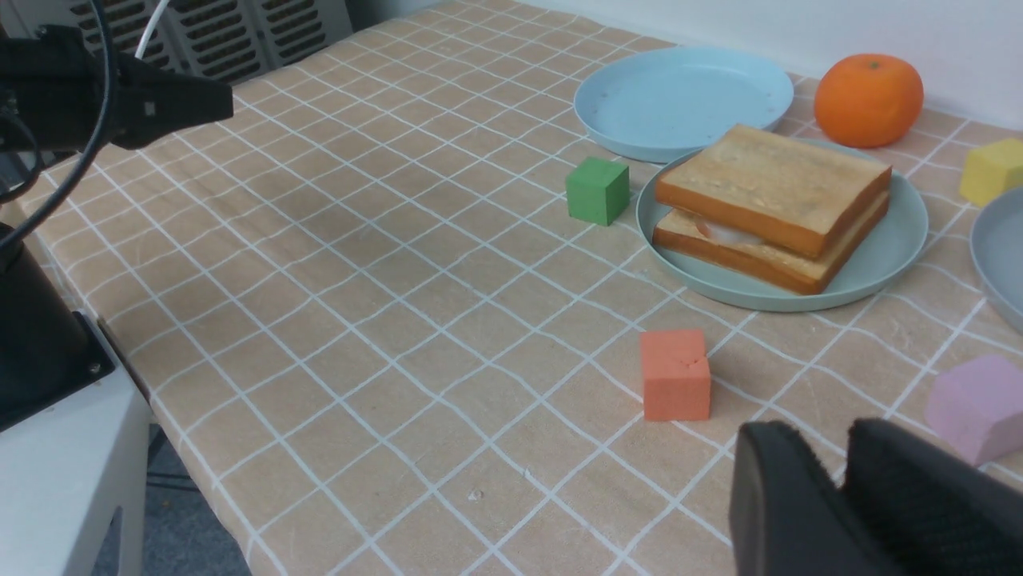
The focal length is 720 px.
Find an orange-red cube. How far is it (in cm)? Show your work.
Pixel: (675, 374)
Edge pixels: (673, 330), (679, 420)
Apparent size = √((679 - 673)² + (420 - 330)²) = 90 px
True size ≈ 4.8 cm
Distance from the camera = focal length × true size / apparent size = 720 × 4.8 / 90 = 38.4 cm
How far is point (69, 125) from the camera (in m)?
0.410
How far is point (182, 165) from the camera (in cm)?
69.3
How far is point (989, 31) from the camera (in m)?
0.556
